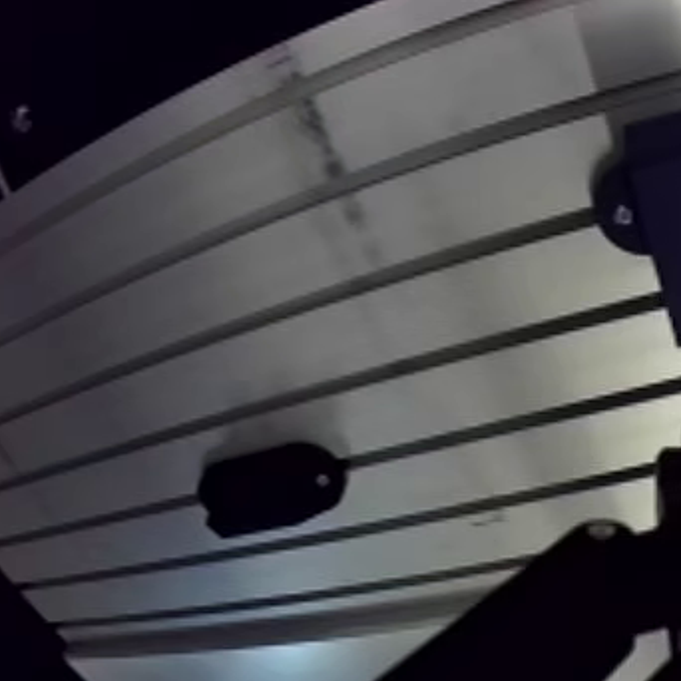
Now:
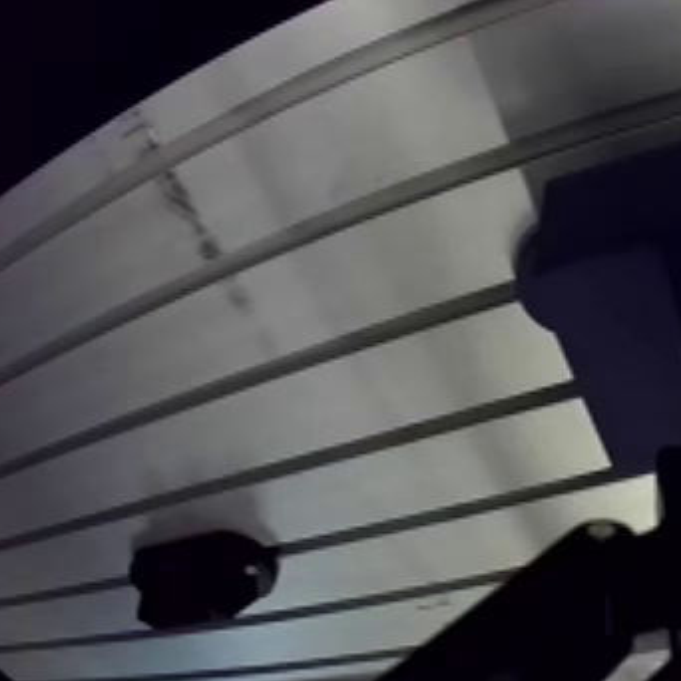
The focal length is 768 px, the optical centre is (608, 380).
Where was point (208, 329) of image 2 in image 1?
[321, 241]
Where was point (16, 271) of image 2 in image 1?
[143, 184]
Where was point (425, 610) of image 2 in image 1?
[479, 526]
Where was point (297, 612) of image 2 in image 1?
[356, 531]
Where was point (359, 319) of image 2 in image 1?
[460, 235]
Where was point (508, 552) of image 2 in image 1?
[563, 465]
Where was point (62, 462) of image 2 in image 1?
[151, 373]
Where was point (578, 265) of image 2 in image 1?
[666, 165]
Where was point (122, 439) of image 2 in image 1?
[217, 348]
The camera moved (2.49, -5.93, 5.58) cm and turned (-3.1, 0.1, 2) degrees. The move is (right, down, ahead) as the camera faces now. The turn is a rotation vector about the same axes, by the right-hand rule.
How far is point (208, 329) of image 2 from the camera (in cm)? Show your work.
Same point in image 1: (321, 241)
Lens distortion: too large to triangulate
Estimated depth ≈ 28.5 cm
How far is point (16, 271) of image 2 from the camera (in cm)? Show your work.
Same point in image 1: (143, 184)
Lens distortion: too large to triangulate
Estimated depth ≈ 26.2 cm
